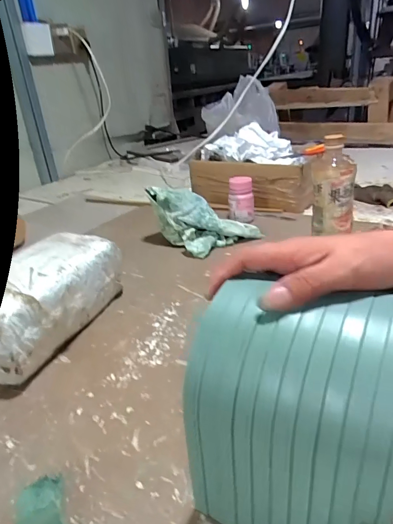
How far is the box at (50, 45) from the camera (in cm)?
134.6
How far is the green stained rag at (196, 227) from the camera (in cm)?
77.2
